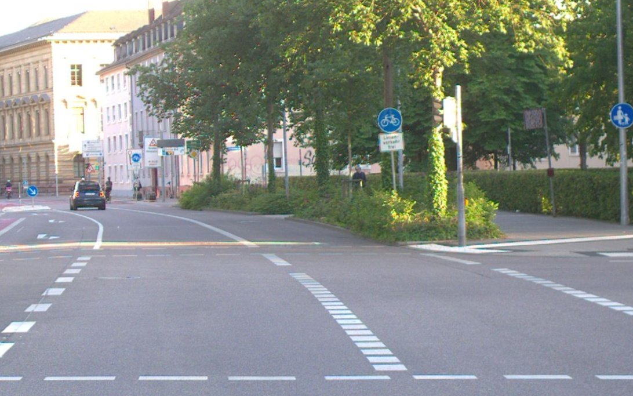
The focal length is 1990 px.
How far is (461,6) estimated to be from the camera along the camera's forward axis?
4398cm

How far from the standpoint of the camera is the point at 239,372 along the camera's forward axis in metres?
15.7

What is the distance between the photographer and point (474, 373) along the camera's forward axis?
1570 cm

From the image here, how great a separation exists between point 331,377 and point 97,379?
1.83 meters

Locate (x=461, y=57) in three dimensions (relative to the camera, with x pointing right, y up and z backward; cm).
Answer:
(317, 308, -4377)

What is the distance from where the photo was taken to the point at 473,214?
145 ft

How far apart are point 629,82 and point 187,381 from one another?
33881mm

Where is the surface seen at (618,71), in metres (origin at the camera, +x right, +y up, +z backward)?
(8.05, 3.35, -53.31)

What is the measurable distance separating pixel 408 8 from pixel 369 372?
2813cm

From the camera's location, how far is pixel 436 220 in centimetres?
4416

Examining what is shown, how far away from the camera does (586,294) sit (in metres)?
25.0

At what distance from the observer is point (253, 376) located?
50.9 ft

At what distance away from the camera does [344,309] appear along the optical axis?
22447 millimetres

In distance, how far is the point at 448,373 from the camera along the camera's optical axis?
1568 centimetres

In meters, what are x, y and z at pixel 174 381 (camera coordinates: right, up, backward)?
(-1.08, -1.38, -15.03)
